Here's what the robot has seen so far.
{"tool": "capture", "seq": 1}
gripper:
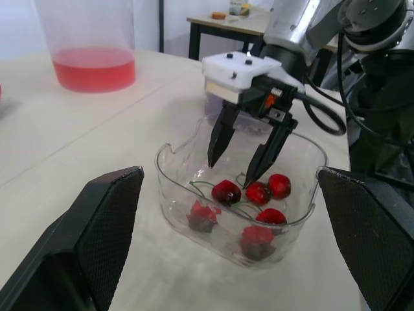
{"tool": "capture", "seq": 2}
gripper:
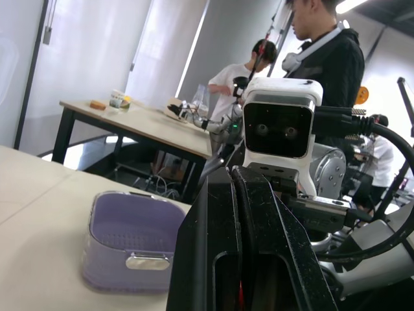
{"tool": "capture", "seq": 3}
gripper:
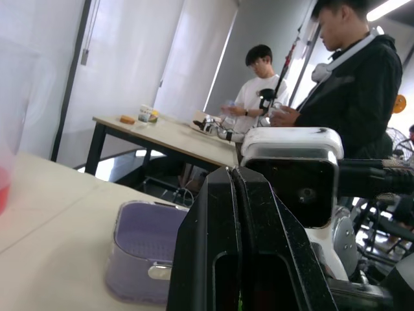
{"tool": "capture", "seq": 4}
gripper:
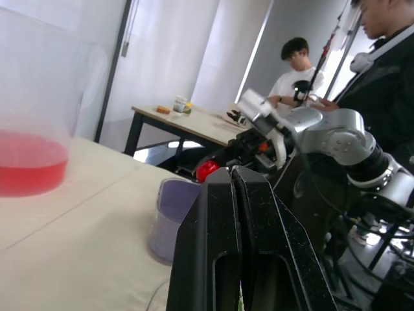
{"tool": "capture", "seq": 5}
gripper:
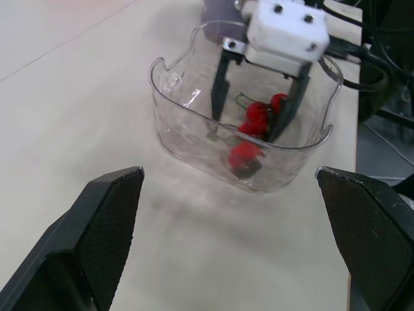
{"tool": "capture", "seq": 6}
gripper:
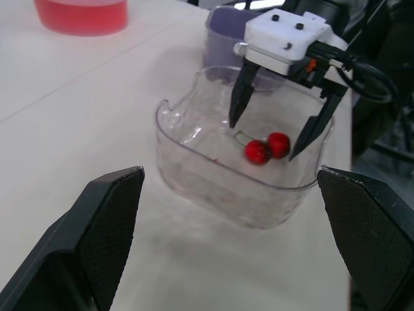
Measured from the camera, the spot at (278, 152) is 295 mm away.
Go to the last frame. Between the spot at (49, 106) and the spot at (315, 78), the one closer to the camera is the spot at (315, 78).
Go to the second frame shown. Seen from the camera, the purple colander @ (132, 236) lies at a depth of 424 mm.
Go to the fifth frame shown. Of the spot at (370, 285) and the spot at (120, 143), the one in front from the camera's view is the spot at (370, 285).
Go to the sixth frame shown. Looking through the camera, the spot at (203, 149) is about 297 mm away.
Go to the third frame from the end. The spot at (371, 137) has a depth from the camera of 345 mm.
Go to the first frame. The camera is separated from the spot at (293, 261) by 245 mm.
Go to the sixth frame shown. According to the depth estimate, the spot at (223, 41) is 358 mm from the camera.
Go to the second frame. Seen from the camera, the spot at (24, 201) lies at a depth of 443 mm.
